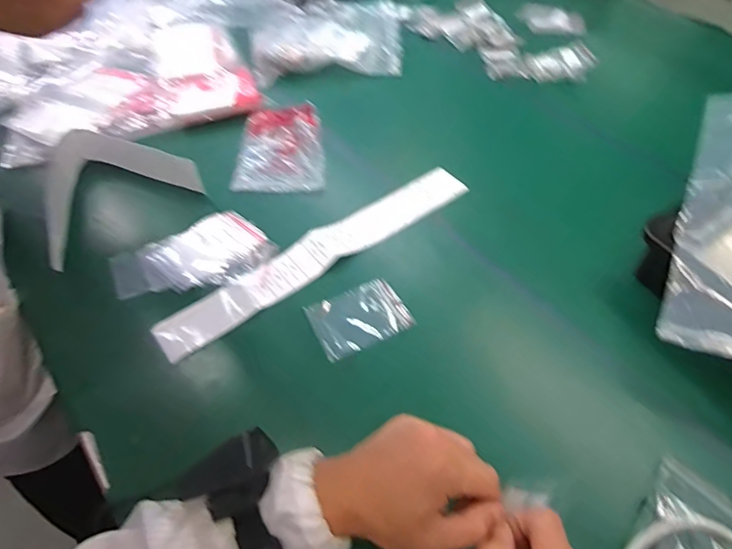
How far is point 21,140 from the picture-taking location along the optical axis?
73.6 centimetres

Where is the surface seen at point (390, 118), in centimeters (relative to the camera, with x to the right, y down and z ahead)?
(4.2, -27.1, 83.3)

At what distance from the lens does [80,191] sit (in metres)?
0.663

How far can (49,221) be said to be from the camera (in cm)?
58.7

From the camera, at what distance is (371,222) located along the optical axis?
622 millimetres

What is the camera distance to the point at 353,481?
322mm

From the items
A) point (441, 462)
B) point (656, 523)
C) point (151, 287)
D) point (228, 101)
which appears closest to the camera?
point (441, 462)

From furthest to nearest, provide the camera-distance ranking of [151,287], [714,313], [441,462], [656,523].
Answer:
[151,287] → [714,313] → [656,523] → [441,462]

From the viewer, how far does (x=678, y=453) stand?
44.1 centimetres

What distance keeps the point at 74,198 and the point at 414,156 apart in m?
0.523

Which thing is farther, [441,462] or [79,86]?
[79,86]

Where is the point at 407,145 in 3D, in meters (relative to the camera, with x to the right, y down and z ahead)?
(0.071, -0.222, 0.827)

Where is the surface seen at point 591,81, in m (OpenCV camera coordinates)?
(0.390, -0.334, 0.829)

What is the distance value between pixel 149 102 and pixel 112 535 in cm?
65.1

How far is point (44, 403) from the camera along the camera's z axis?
2.031 feet

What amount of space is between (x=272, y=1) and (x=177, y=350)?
750 millimetres

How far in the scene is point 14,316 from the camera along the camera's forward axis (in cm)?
55.0

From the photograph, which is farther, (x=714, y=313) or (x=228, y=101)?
(x=228, y=101)

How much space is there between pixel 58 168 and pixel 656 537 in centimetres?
80.4

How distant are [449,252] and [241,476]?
44.8cm

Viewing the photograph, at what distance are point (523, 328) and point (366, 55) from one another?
550 millimetres

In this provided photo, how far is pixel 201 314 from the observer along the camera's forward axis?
531 mm

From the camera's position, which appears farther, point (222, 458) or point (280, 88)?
point (280, 88)
